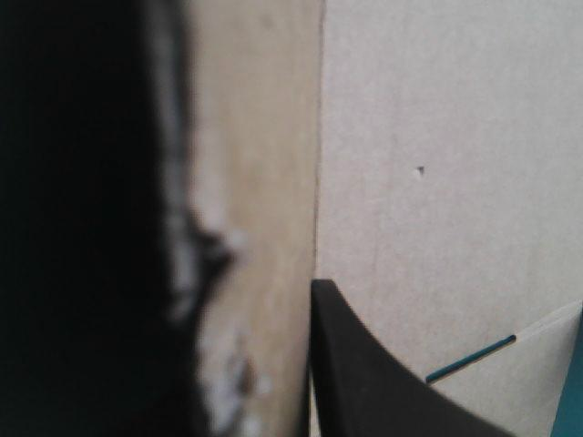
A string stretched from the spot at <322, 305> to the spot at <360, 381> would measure 28mm.
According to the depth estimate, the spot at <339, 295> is 106mm from the camera.
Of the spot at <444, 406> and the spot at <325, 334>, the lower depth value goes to the spot at <444, 406>.
